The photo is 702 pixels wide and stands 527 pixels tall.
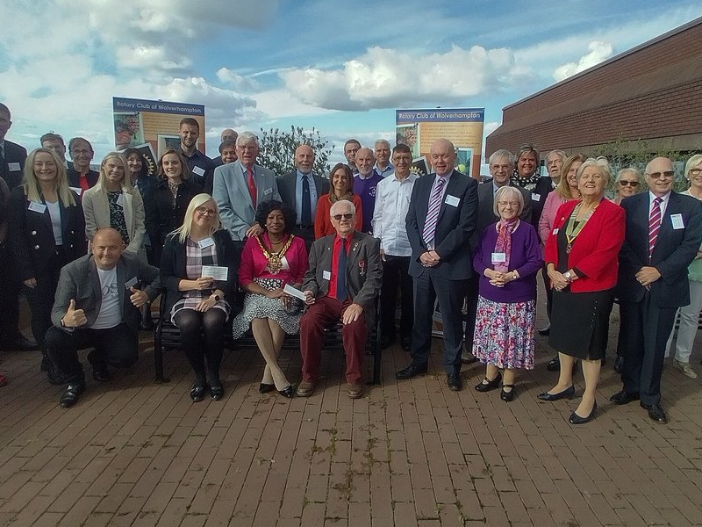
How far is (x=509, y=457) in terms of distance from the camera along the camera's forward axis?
3092mm

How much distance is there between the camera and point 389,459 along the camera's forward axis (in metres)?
3.08

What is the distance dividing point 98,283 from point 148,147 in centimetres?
340

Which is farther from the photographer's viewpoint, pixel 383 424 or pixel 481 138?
pixel 481 138

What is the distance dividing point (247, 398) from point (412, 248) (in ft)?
6.03

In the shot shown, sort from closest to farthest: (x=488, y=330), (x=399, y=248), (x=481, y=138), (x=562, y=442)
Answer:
1. (x=562, y=442)
2. (x=488, y=330)
3. (x=399, y=248)
4. (x=481, y=138)

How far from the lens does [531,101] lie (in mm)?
25194

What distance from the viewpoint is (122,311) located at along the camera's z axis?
4.04 metres

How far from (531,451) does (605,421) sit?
32.1 inches

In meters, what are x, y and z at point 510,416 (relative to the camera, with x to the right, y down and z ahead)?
(1.20, 1.14, 3.61)

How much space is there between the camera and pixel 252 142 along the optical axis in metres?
4.98

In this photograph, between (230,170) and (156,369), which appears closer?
(156,369)

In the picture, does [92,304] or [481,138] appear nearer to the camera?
[92,304]

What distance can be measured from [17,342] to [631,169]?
5.84 m

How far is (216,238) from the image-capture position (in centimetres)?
414

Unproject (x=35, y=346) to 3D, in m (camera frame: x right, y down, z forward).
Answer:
(-3.05, 0.79, 4.93)

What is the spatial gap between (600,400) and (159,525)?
329cm

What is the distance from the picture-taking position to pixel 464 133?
25.8 ft

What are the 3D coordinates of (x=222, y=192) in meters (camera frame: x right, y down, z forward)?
(-1.27, -0.71, 4.89)

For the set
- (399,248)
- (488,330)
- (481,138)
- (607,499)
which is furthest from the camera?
(481,138)

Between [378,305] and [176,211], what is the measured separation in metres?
2.27

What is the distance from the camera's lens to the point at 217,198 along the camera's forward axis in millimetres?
4893

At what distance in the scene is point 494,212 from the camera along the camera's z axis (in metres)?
4.59
